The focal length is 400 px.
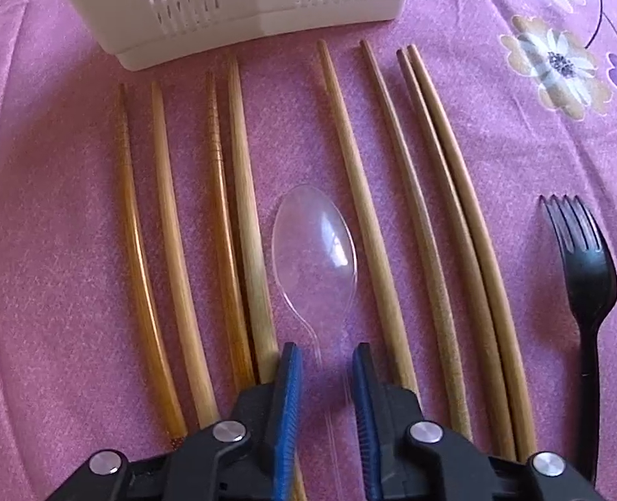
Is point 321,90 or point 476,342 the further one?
point 321,90

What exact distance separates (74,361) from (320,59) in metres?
0.157

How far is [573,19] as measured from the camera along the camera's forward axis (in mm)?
162

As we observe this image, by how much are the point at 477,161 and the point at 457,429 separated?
0.329 ft

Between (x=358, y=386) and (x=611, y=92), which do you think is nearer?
(x=358, y=386)

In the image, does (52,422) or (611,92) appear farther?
(611,92)

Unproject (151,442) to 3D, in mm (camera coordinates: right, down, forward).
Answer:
(-58, 69, 124)

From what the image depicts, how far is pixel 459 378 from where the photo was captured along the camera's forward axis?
0.124 m

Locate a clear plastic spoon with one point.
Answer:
(316,243)

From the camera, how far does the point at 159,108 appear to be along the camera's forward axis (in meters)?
0.150

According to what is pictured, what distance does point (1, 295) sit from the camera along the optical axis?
0.451 ft

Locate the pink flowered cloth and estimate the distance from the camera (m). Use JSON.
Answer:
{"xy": [22, 222], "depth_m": 0.145}

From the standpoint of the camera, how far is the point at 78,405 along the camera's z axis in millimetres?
128

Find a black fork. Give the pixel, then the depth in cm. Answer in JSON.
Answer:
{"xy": [588, 287], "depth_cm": 12.2}

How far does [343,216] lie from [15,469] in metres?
0.180

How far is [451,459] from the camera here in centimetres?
6.7

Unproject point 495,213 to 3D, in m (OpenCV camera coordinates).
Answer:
(0.071, -0.014, 0.139)

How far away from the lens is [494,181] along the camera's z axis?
14.2 cm

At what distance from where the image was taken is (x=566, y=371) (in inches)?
4.92

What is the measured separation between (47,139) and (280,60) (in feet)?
0.372
